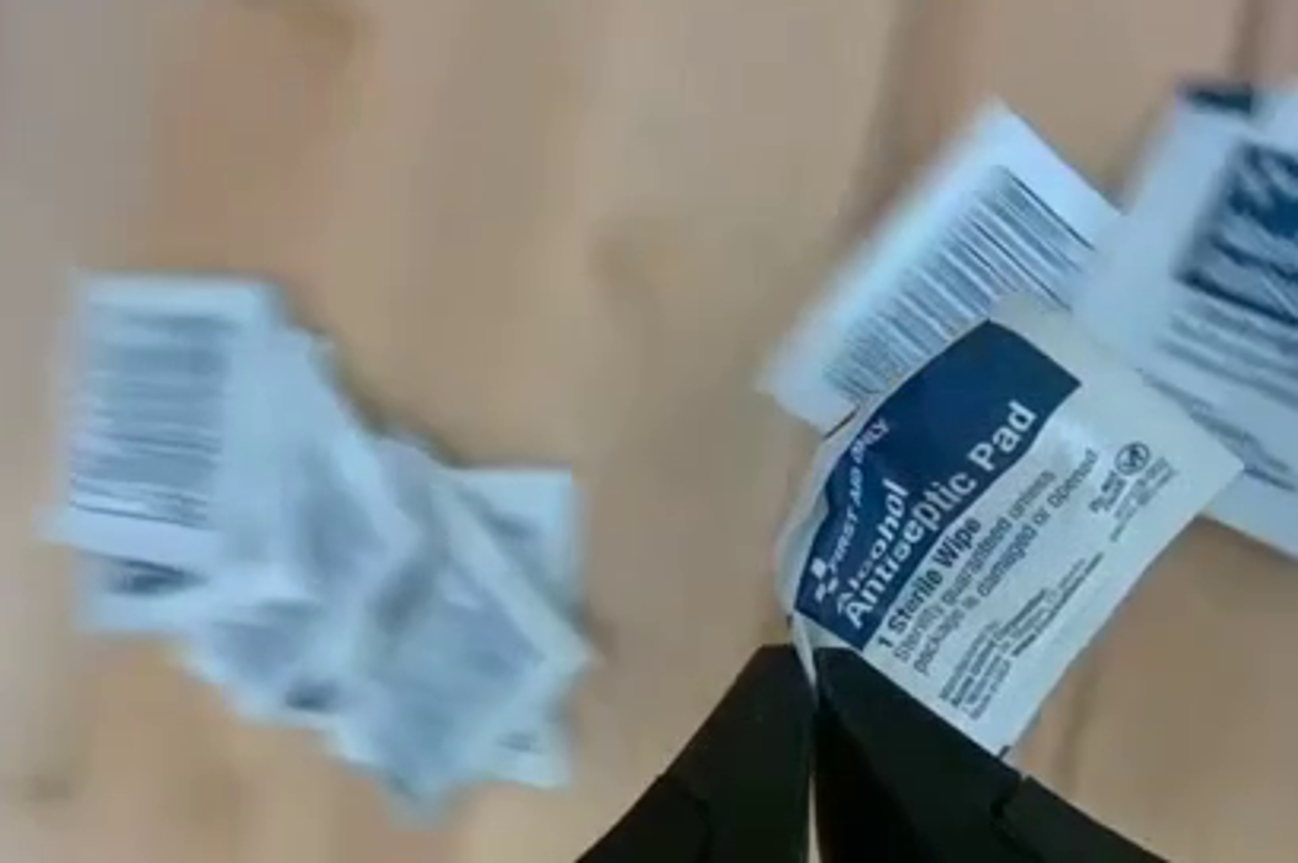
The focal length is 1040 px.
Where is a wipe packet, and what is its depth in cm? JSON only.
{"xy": [1007, 483], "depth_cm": 13.1}
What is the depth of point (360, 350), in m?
0.174
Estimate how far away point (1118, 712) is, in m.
0.138
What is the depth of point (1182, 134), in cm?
12.9
